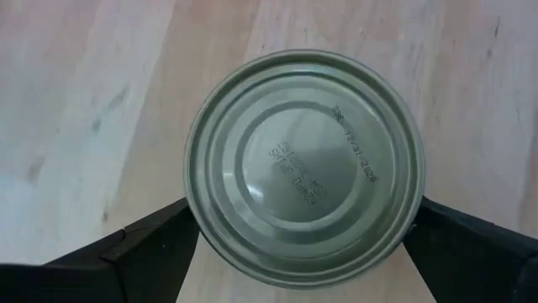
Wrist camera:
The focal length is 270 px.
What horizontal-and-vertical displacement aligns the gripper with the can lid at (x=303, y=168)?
Right 0.001 metres, up 0.021 metres
